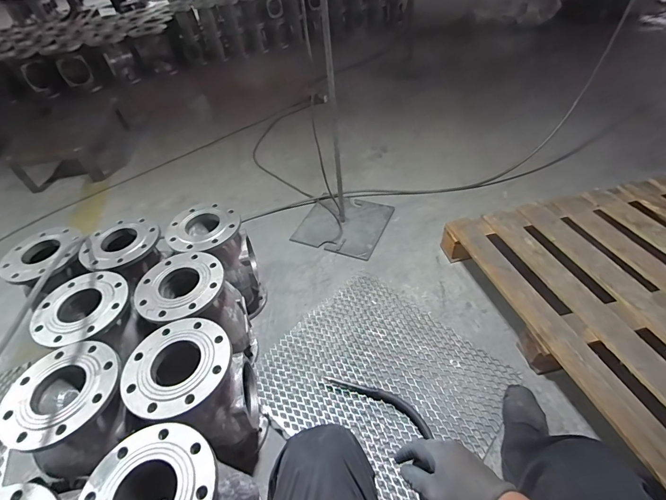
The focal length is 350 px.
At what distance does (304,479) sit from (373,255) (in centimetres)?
97.7

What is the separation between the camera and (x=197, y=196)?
1.902 meters

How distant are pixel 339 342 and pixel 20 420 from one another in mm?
770

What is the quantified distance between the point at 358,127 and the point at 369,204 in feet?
3.670

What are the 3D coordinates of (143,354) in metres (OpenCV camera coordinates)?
(-0.402, 0.221, 0.742)

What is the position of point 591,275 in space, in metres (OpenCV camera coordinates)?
(0.816, 0.080, 1.106)

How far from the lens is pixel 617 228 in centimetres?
124.3

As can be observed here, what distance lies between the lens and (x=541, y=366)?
982 mm

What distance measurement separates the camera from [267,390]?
3.263ft

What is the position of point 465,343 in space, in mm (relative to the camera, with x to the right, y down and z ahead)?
(414, 293, 1096)

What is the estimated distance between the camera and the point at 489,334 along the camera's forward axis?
3.658 ft

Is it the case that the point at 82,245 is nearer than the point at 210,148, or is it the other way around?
the point at 82,245

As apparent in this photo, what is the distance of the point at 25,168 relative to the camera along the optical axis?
191.5 cm

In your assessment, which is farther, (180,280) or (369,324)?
(369,324)

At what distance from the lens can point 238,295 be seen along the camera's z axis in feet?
3.447

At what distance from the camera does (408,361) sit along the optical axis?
1066 millimetres

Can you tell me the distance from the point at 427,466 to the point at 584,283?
35.66 inches

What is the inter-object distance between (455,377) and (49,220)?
81.54 inches

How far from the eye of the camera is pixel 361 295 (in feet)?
4.096

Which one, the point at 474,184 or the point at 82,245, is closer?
the point at 82,245

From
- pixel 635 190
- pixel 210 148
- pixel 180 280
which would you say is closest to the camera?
pixel 180 280

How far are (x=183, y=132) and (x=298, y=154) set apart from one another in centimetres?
92.6

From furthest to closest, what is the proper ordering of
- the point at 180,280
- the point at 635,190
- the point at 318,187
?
1. the point at 318,187
2. the point at 635,190
3. the point at 180,280
